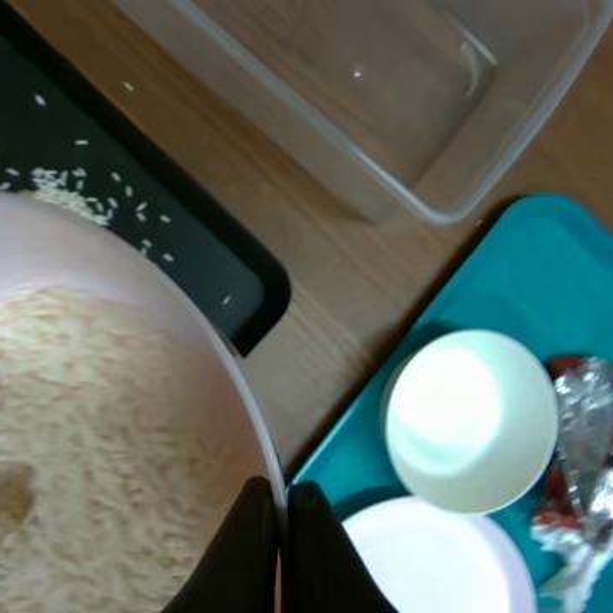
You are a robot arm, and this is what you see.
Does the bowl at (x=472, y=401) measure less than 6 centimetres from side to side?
No.
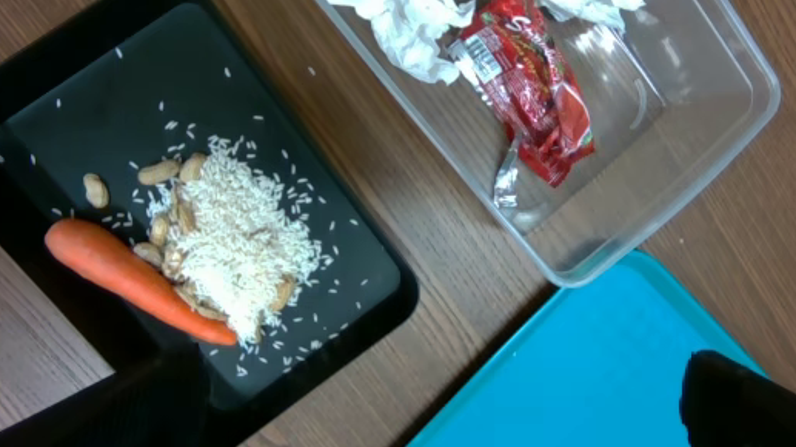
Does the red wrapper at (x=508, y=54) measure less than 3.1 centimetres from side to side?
No.
